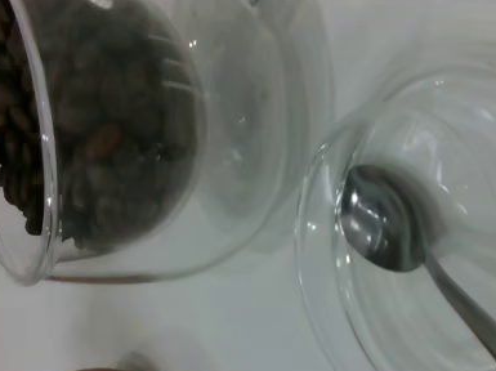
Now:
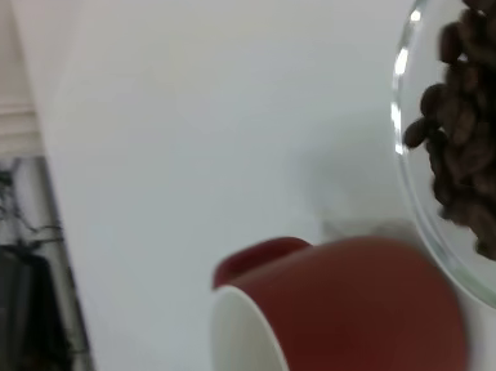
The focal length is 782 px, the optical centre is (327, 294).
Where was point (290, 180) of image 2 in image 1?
[62, 352]
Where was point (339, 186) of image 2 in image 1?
[86, 338]
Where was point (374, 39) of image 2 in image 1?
hidden
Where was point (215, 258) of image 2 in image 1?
out of view
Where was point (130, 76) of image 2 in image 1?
out of view
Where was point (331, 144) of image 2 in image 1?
[75, 304]
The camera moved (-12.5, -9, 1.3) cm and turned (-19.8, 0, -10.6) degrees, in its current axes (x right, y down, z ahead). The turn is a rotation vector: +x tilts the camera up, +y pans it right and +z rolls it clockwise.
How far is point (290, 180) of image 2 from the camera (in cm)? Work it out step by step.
Same point in image 1: (62, 352)
Lens distortion: small
With the camera's turn undone = (62, 352) rotated by (19.8, 0, 10.6) degrees = (69, 24)
Disparity in x = 69 − 290 = -221 px
Pixels from centre = 69 − 327 = -258 px
Depth = (focal length × move right − pixels from centre × move ahead) / disparity = (782 × (-12.5) − (-258) × 1.3) / (-221) = (-9775 − (-335.4)) / (-221) = -9439.6 / (-221) = 42.7 cm
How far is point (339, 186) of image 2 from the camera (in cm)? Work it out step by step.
Same point in image 1: (86, 338)
Lens distortion: small
With the camera's turn undone = (86, 338) rotated by (19.8, 0, 10.6) degrees = (95, 14)
Disparity in x = 95 − 339 = -244 px
Pixels from centre = 95 − 327 = -232 px
Depth = (focal length × move right − pixels from centre × move ahead) / disparity = (782 × (-12.5) − (-232) × 1.3) / (-244) = (-9775 − (-301.6)) / (-244) = -9473.4 / (-244) = 38.8 cm
